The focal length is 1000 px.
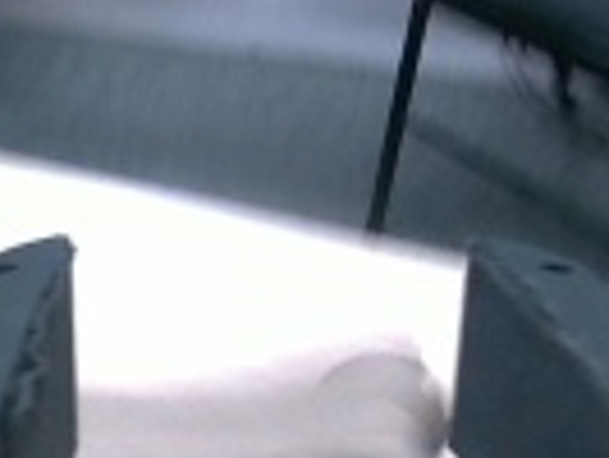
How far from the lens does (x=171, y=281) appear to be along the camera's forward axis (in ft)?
1.437

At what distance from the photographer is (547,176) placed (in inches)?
58.62

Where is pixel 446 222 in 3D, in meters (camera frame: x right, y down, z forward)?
(0.192, -0.009, 1.423)

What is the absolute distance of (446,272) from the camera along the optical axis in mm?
440

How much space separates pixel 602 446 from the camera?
0.076 metres

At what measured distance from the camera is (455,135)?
1570 millimetres

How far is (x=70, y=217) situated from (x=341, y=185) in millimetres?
1061

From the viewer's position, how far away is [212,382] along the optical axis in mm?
396

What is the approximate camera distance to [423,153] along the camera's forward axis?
1541 mm

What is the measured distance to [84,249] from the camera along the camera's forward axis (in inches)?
17.95

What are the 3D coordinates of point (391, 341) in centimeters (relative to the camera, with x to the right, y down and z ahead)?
(3.4, 4.6, 41.0)

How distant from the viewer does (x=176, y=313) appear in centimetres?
42.4

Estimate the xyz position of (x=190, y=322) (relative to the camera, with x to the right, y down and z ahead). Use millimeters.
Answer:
(-49, 40, 419)

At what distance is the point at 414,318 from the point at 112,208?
15.7 cm
